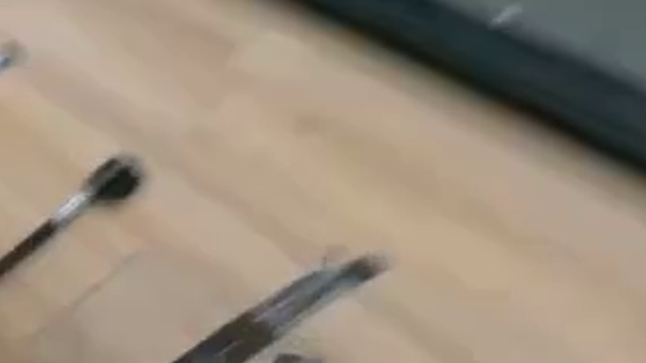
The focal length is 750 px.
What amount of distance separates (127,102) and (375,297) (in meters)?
0.171

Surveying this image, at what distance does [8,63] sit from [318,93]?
0.178 m

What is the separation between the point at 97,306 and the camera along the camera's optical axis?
316mm

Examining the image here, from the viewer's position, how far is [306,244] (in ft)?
1.132

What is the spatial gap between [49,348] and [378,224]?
159mm

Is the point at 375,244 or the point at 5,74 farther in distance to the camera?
the point at 5,74

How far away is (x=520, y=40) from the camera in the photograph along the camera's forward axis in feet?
1.408

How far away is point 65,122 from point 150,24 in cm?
8.7

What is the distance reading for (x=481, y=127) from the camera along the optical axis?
397mm

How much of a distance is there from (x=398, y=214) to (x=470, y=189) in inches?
1.47

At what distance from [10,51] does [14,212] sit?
0.120 metres

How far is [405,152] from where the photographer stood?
384 millimetres

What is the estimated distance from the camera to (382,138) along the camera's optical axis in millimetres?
389

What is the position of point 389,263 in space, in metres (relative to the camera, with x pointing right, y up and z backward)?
(0.028, -0.037, -0.342)

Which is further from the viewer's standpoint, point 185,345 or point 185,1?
point 185,1

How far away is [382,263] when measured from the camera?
341 mm

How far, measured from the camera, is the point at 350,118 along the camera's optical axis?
39.7cm

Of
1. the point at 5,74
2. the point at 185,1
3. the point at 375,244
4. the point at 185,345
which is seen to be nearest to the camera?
the point at 185,345

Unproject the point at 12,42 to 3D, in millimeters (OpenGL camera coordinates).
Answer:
(-181, 83, -422)

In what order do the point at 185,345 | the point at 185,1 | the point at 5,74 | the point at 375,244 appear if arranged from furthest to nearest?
1. the point at 185,1
2. the point at 5,74
3. the point at 375,244
4. the point at 185,345

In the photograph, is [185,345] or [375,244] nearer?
[185,345]

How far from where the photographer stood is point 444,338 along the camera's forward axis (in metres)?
0.319

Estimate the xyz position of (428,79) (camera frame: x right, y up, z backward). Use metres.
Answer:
(0.053, 0.052, -0.418)
